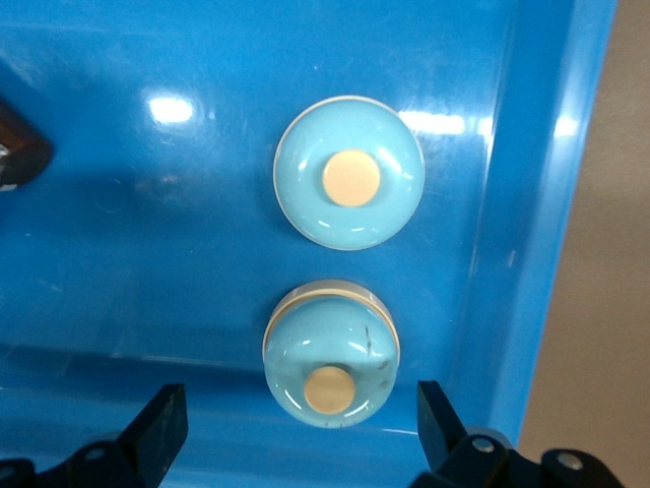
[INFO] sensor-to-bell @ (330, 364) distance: 15.5 cm
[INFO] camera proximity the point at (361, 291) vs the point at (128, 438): the point at (128, 438)
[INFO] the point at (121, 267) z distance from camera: 19.0 cm
